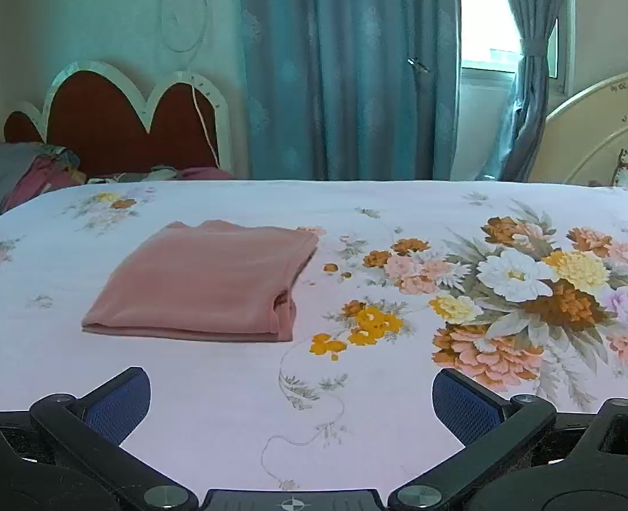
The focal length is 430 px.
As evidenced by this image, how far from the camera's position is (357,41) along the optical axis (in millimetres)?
1491

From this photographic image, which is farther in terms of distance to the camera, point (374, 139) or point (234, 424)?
point (374, 139)

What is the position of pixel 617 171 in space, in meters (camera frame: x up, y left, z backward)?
(0.376, -1.338, -1.509)

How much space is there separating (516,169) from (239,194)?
1238 millimetres

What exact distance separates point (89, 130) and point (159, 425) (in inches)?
75.65

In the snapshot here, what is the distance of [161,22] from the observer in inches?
64.28

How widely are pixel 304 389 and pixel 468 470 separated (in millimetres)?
287

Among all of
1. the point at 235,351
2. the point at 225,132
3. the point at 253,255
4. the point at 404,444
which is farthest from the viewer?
the point at 225,132

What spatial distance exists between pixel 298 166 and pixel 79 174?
41.76 inches

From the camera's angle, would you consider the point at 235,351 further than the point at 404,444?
Yes

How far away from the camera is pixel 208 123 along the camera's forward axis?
5.725 ft

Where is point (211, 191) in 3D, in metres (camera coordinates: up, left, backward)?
(0.134, 0.213, -0.866)

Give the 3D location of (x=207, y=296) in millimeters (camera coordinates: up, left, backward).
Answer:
(-45, 119, -464)

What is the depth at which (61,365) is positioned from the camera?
14.71 inches

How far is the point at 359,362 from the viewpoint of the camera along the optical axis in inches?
14.31

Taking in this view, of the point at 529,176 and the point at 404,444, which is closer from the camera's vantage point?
the point at 404,444

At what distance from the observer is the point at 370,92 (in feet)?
5.14

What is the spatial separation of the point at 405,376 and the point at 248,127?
157.1 centimetres

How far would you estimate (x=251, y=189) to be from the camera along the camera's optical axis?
0.87 meters

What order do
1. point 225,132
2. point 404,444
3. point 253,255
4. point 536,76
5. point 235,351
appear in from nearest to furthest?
point 404,444 < point 235,351 < point 253,255 < point 536,76 < point 225,132

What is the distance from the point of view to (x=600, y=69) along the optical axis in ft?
4.66

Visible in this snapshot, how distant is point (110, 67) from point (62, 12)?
0.52m

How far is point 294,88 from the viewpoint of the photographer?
1593 millimetres
